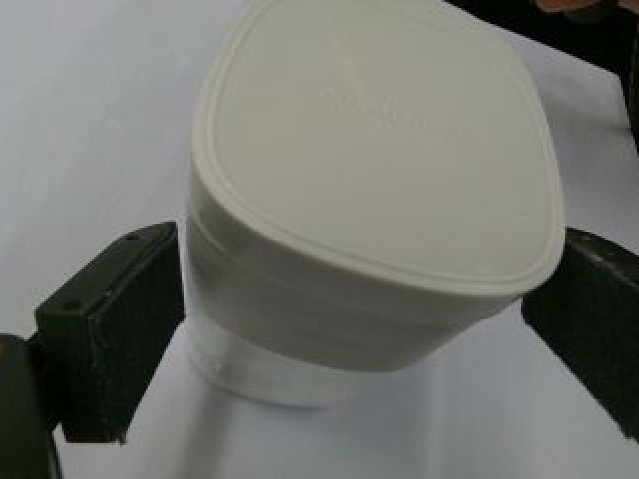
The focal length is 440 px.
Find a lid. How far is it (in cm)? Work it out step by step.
Pixel: (386, 140)
Edges: (193, 140), (556, 166)
Size in the image = √((556 − 193)² + (166 − 140)²) = 364 px
Physical size ≈ 6.7 cm
Depth = focal length × physical size / size in the image = 440 × 6.7 / 364 = 8.1 cm
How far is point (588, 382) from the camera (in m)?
0.084
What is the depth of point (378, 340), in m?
0.082
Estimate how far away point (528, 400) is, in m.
0.187
